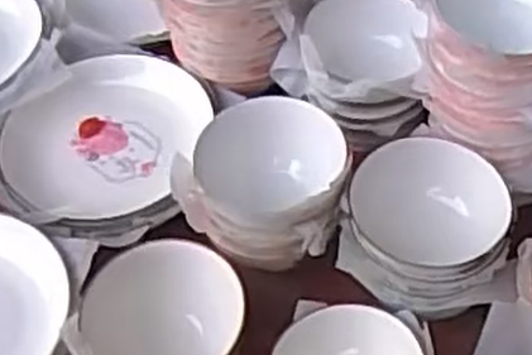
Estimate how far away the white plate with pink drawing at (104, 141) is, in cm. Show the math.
Opposite edges: (2, 123), (209, 123)
Physical span ≈ 20.0 cm
Span in pixels = 209 - 2 = 207 px
Focal length ≈ 930 px
Depth = focal length * physical span / span in pixels = 930 * 20.0 / 207 = 89.9 cm
